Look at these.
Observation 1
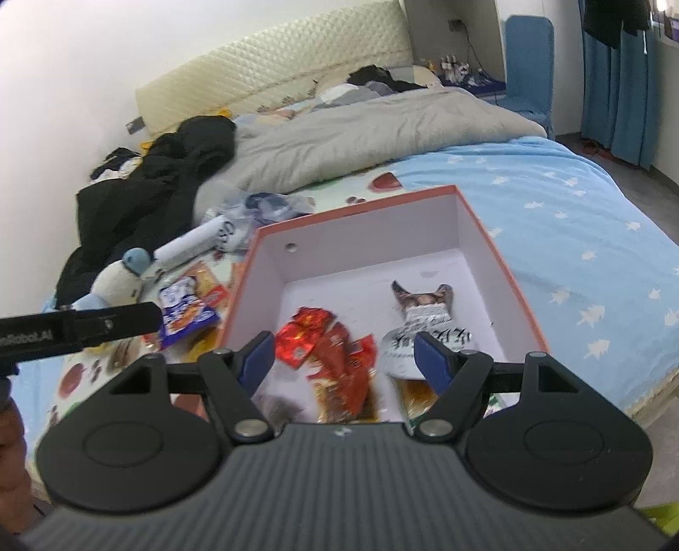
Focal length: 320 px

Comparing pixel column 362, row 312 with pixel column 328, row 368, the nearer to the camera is pixel column 328, row 368.
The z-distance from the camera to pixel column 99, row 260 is 71.6 centimeters.
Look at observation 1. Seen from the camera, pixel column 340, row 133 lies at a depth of 86.1 centimeters.
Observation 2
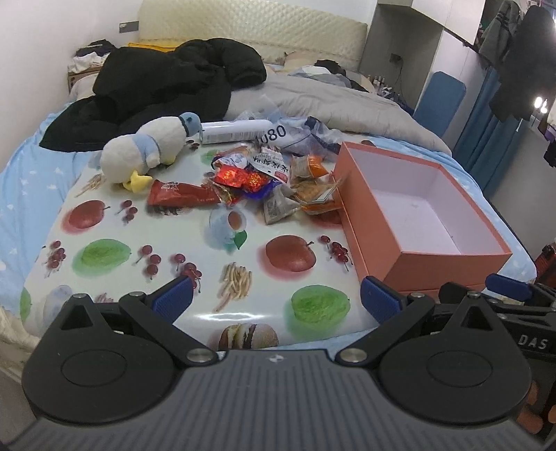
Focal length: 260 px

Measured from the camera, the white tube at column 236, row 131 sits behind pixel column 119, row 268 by 33.1 centimeters.
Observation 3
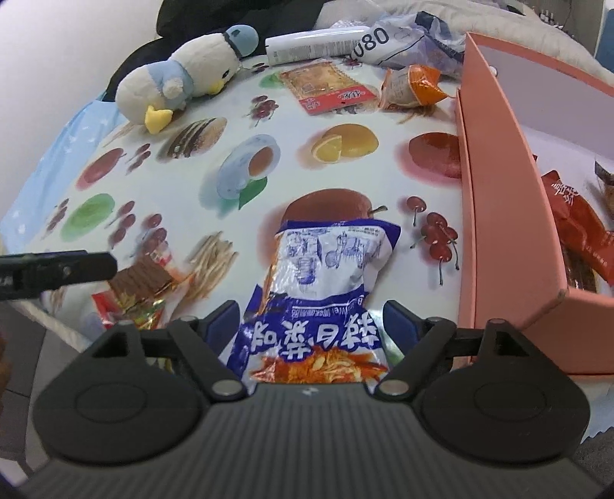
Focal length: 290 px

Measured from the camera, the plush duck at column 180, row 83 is 35.4 centimeters away.
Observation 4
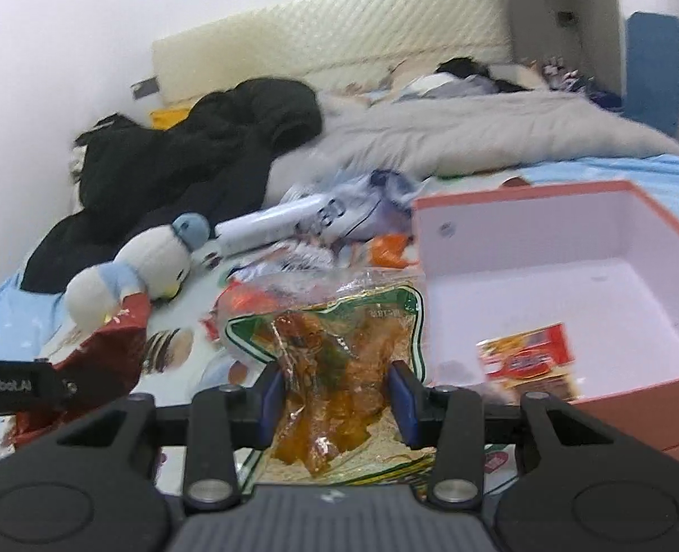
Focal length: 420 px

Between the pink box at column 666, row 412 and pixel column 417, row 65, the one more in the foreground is the pink box at column 666, row 412.
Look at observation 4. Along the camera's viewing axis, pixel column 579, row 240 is 49.6 centimeters out.
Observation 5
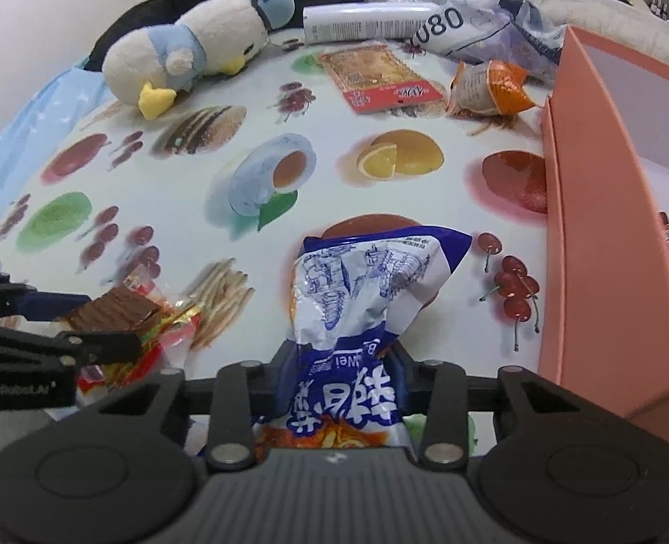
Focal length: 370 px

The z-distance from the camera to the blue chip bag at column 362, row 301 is 13.0 centimeters.
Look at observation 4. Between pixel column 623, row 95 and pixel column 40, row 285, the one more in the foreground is pixel column 40, row 285.
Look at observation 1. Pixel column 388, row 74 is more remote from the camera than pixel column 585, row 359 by 113.5 centimeters.
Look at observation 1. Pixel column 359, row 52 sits 162.4 centimeters from the camera.
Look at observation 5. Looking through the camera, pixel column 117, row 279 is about 24.3 centimeters away.
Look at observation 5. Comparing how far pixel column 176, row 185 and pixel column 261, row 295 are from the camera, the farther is pixel column 176, row 185.
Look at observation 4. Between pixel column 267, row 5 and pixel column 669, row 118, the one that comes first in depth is pixel column 669, row 118.
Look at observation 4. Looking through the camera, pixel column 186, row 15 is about 176.2 centimeters away.
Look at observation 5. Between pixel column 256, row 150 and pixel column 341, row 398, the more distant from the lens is pixel column 256, row 150.
